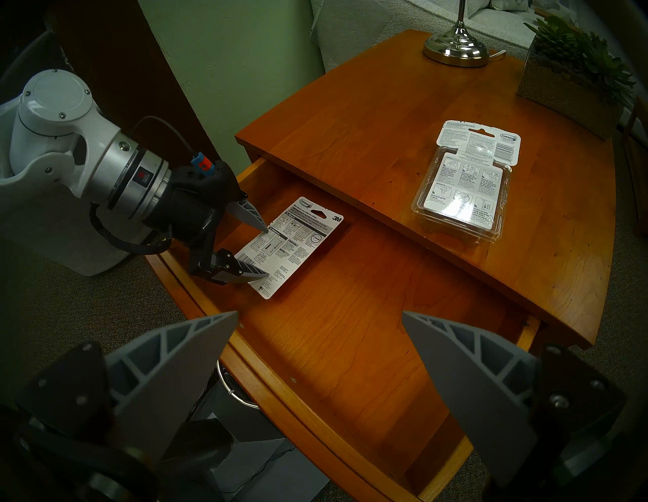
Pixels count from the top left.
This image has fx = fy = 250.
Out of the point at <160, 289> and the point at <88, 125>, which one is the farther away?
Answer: the point at <160, 289>
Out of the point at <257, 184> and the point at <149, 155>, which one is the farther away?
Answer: the point at <257, 184>
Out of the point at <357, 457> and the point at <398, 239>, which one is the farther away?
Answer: the point at <398, 239>
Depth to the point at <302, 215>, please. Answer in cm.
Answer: 40.5 cm
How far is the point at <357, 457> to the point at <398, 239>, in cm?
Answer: 28.6 cm
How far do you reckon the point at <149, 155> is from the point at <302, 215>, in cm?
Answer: 23.1 cm
